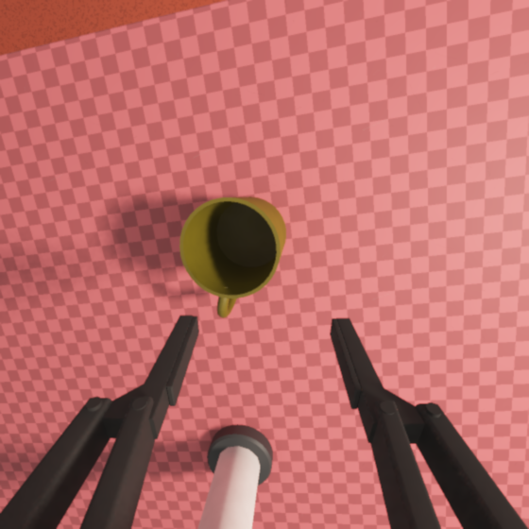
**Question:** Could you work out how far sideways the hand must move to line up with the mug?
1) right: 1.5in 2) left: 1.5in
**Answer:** 2) left: 1.5in

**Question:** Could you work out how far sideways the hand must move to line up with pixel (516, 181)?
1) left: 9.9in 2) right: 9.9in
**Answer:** 2) right: 9.9in

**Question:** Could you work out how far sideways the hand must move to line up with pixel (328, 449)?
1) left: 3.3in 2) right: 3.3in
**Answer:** 2) right: 3.3in

